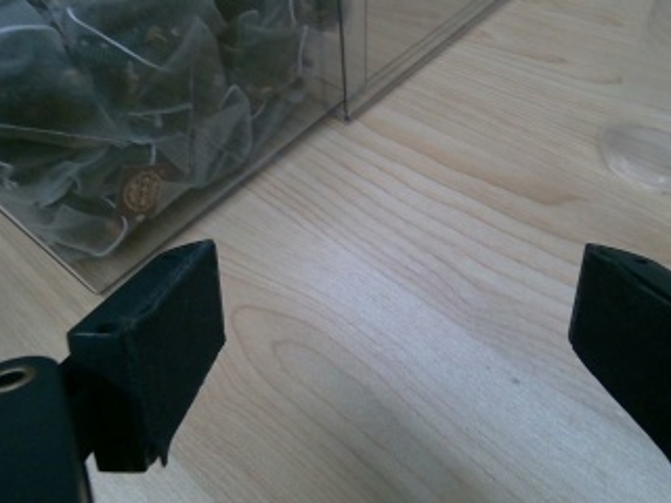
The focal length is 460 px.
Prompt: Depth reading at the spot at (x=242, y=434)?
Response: Maybe 143 mm.

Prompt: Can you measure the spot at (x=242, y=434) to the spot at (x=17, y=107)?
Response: approx 112 mm

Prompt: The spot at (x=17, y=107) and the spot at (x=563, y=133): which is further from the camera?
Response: The farther one is the spot at (x=563, y=133).

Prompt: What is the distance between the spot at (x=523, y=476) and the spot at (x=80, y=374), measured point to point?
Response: About 121 mm.

